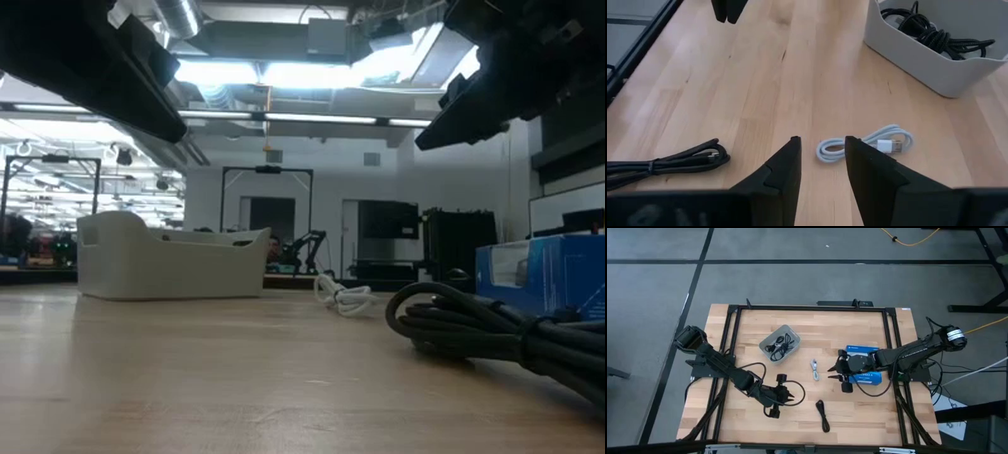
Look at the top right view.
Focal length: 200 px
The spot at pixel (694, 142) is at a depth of 9.1 in.
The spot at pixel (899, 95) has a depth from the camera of 11.2 in.
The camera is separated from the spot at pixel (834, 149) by 9.3 in.
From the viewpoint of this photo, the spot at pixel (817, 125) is 9.9 in away.
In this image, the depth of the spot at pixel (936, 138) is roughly 9.9 in.
